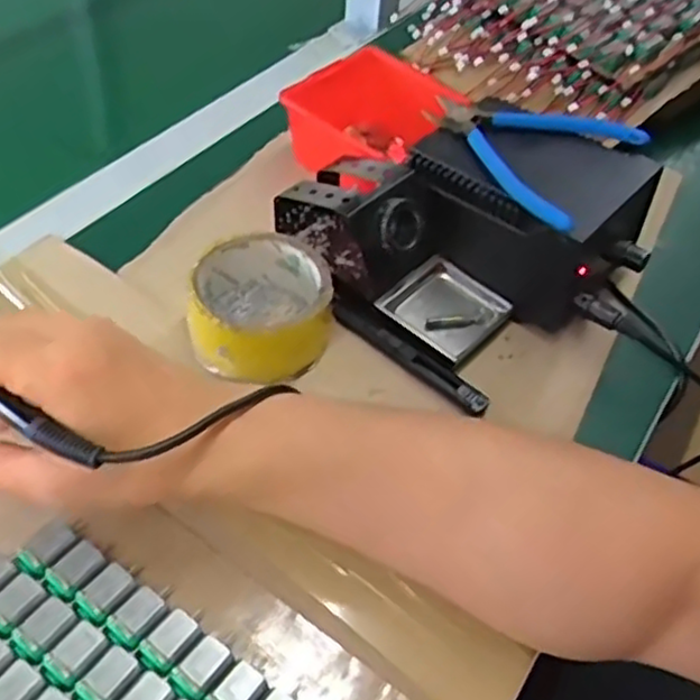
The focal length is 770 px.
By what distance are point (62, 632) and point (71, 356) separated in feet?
0.423

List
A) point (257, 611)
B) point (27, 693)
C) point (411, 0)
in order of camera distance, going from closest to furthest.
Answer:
point (27, 693) < point (257, 611) < point (411, 0)

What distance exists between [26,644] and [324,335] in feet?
0.783

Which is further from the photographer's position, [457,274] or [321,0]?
[321,0]

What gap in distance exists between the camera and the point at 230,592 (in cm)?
38.7

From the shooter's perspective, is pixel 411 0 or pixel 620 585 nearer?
pixel 620 585

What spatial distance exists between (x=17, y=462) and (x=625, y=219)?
0.391 m

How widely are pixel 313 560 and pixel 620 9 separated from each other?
539 millimetres

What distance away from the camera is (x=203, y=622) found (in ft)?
1.237

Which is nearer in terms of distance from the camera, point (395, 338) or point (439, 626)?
point (439, 626)

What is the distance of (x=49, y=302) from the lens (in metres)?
0.503

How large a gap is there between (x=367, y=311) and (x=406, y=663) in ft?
0.711

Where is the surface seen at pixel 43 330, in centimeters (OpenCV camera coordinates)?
(-13.2, -0.9, 33.4)

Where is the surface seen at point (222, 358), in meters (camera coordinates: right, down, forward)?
(-0.076, 0.005, 0.461)

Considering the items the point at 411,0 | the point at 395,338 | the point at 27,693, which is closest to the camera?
the point at 27,693

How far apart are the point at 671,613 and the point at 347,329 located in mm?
251

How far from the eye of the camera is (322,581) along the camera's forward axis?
0.397 m

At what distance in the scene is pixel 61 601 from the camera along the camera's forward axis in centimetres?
36.6

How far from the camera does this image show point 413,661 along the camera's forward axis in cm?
38.1

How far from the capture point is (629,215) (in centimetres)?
50.4

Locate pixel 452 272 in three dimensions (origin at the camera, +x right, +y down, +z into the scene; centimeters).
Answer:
(7.2, -5.5, 53.5)

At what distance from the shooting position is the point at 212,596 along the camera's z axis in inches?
15.22

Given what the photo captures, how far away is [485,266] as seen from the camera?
0.519 metres
